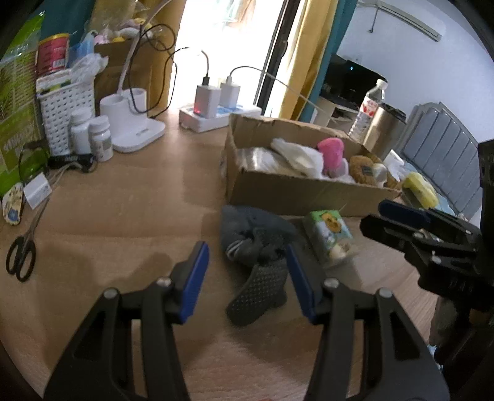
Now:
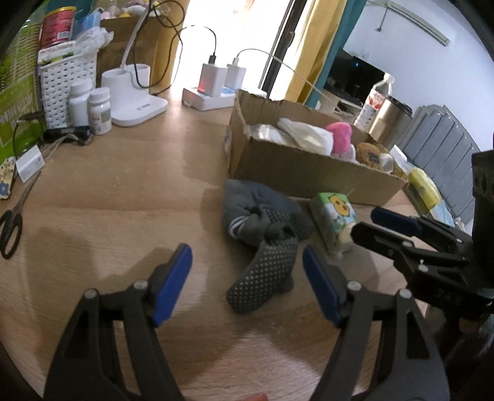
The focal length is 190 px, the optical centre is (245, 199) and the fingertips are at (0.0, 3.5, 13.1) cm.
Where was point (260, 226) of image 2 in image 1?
[254, 249]
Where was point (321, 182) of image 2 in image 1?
[313, 201]
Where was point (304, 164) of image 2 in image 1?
[294, 187]
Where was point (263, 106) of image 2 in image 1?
[256, 128]
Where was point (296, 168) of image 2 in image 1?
[287, 191]
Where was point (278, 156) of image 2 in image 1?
[269, 182]
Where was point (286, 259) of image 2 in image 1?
[277, 278]
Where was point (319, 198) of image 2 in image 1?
[311, 217]
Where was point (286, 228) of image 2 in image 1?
[278, 250]
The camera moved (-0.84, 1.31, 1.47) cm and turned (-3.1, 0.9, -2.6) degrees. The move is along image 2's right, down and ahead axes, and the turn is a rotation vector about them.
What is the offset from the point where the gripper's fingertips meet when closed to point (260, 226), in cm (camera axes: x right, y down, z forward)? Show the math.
In image 1: (254, 249)
Lens distortion: too large to triangulate
Depth by eye ~ 13.3 cm
Right of the camera = (x - centre x) * depth / focal length = (260 - 245) * 13.3 / 190 = 1.1 cm
Down from the camera = (y - centre y) * depth / focal length = (226 - 199) * 13.3 / 190 = 1.9 cm
From the fingertips = (right, down, depth) - fingertips = (1.1, 1.9, 13.3) - (0.0, 3.5, 13.1) = (1.1, -1.6, 0.2) cm
Between the fingers? maybe
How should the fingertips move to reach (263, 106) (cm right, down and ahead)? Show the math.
In image 1: (256, 128)
Lens distortion: too large to triangulate
Depth by eye ~ 23.7 cm
Right of the camera ~ 2.5 cm
Down from the camera ~ -12.7 cm
From the fingertips = (right, down, depth) - fingertips = (2.5, -12.7, 23.7) - (0.0, 3.5, 13.1) = (2.5, -16.2, 10.6) cm
Between the fingers? no
